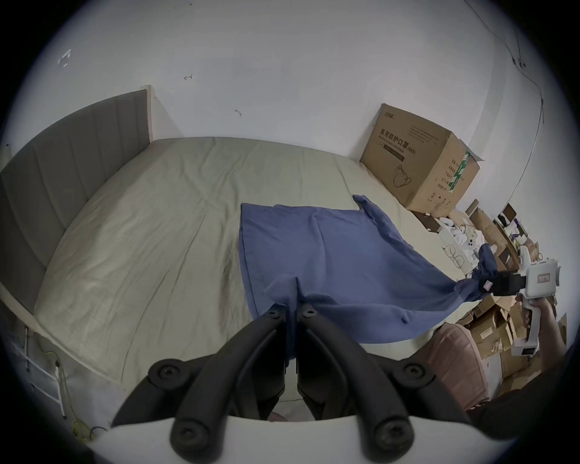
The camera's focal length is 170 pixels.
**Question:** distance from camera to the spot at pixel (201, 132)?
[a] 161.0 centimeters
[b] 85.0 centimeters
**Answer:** [b]

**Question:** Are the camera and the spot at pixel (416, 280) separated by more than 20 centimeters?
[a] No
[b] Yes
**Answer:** [b]

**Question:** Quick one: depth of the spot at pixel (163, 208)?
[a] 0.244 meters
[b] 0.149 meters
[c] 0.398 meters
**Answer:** [c]

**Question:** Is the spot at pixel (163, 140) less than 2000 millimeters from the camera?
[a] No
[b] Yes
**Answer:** [b]

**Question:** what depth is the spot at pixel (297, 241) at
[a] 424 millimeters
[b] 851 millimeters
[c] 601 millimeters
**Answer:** [a]

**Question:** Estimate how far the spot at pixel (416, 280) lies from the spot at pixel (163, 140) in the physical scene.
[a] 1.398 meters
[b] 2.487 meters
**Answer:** [a]

